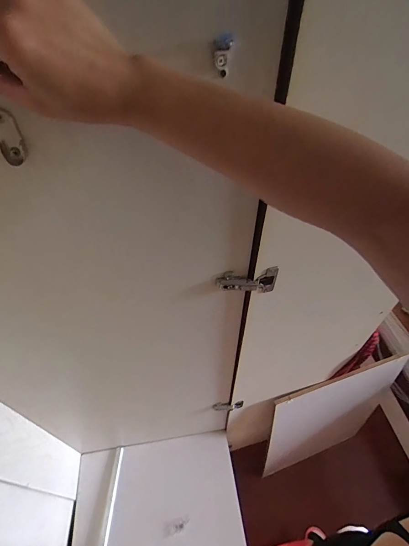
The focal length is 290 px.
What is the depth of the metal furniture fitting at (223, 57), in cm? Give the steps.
Edges: (229, 32), (221, 77)
True span: about 4.0 cm
Span in pixels = sqrt((229 - 221)^2 + (77 - 32)^2) = 46 px
Depth = focal length * true span / span in pixels = 290 * 4.0 / 46 = 25.2 cm
